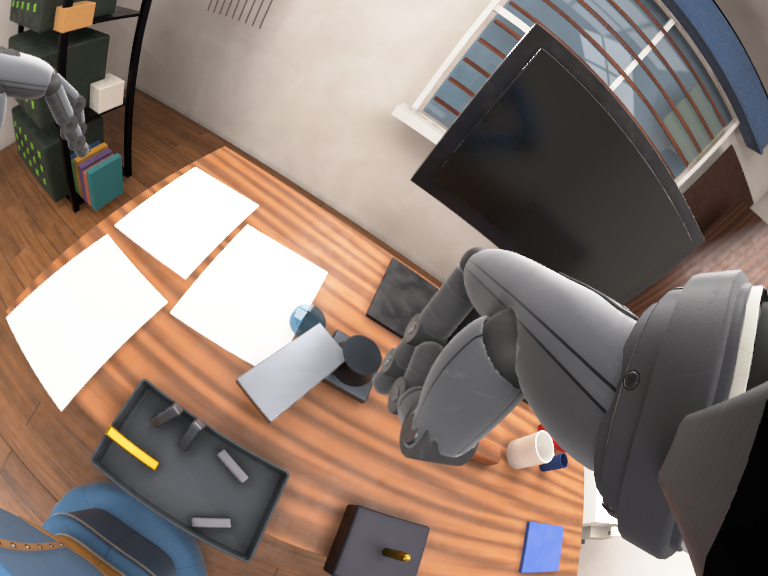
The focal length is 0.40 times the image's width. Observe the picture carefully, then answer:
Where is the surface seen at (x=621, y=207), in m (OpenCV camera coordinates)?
(0.428, -0.145, 0.419)

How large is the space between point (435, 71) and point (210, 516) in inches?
71.73

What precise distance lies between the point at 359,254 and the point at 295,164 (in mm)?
1434

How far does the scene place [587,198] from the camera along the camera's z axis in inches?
17.18

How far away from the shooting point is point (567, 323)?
62 mm

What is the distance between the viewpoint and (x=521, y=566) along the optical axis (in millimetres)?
450

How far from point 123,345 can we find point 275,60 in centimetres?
182.7

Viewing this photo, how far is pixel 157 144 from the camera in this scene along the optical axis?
150.3 centimetres

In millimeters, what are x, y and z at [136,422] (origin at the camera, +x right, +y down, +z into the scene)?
(-368, 200, 316)

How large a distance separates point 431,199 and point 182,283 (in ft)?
5.12

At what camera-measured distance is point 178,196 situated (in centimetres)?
56.9

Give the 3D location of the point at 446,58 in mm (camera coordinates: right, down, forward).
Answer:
(289, -1062, 1111)

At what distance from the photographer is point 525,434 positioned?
2.338ft

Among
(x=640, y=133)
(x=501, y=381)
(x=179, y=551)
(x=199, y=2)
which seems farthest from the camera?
(x=199, y=2)

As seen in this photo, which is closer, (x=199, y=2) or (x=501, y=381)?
(x=501, y=381)

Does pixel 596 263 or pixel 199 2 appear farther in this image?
pixel 199 2

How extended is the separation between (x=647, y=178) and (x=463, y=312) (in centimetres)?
52.0

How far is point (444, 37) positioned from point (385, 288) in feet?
4.46

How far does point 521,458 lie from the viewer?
0.60 meters

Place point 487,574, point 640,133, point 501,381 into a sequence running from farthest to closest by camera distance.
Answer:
point 487,574, point 640,133, point 501,381

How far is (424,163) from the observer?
500 millimetres

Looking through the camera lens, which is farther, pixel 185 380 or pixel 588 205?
pixel 588 205

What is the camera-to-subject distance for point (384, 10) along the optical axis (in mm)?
1111
